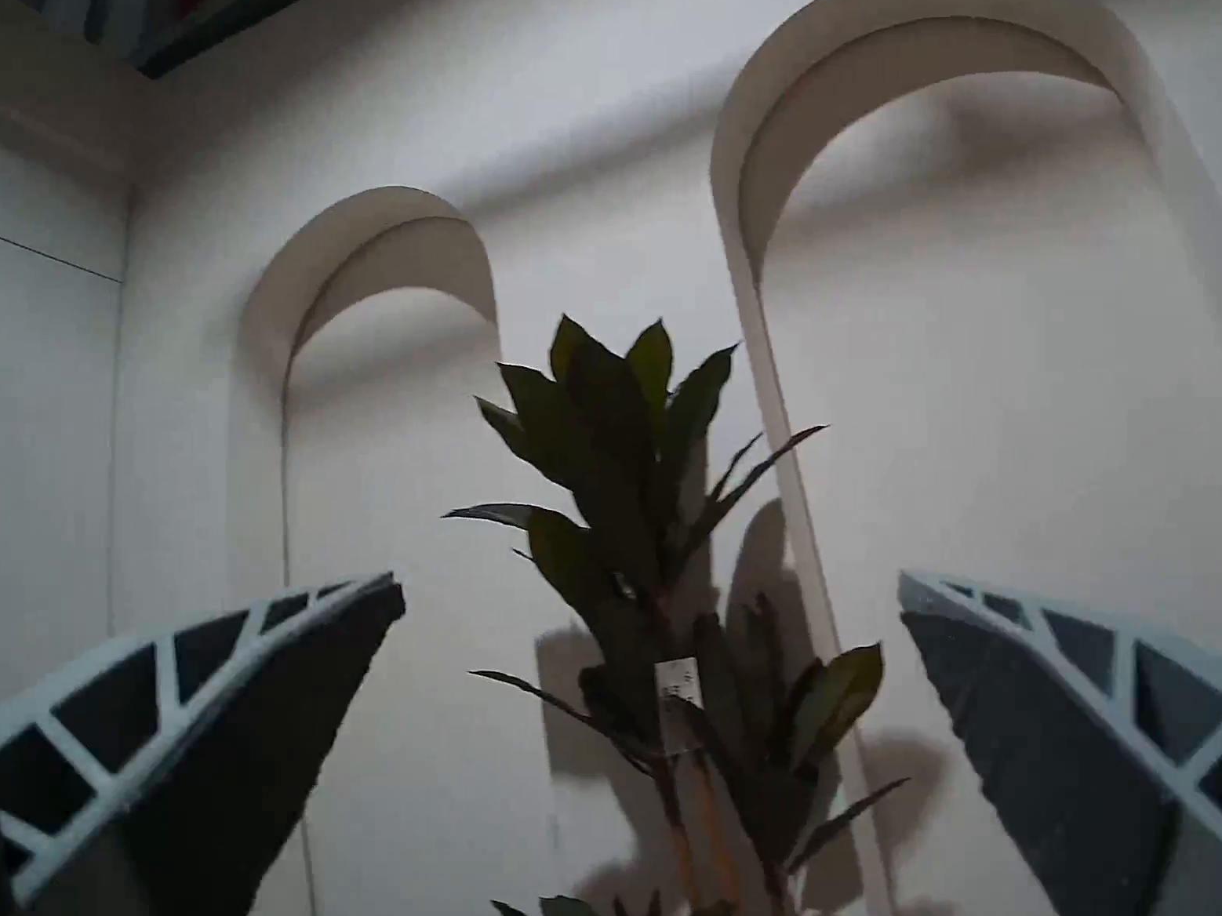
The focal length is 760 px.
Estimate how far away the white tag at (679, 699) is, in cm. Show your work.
Physical size ≈ 12.6 cm
Endpoints: (675, 659), (685, 751)
Apparent size = sqrt((685 - 675)^2 + (751 - 659)^2) = 93 px
Distance from the camera = focal length * physical size / apparent size = 760 * 12.6 / 93 = 103.0 cm
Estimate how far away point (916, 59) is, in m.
1.556
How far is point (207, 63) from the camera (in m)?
2.251
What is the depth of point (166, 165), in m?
2.125
